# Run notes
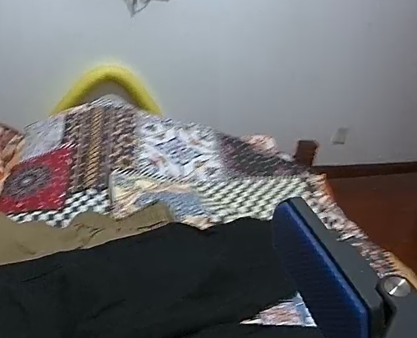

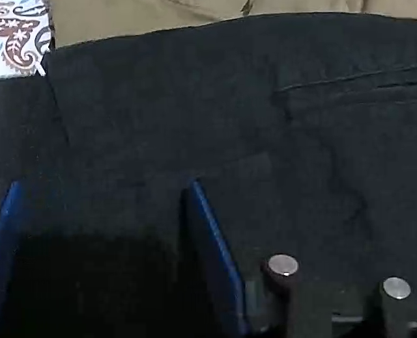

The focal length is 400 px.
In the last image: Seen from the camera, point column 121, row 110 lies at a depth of 0.136 m.
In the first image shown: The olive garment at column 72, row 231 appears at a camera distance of 0.610 m.
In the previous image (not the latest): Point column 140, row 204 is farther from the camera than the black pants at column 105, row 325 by 0.297 m.
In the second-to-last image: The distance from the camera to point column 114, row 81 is 1.675 m.
